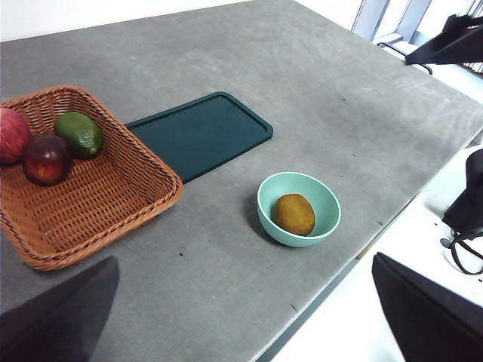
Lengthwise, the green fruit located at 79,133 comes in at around 73 mm.
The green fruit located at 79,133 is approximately 47 mm in width.
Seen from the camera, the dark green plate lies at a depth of 618 mm.
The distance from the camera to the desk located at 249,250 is 475 mm.
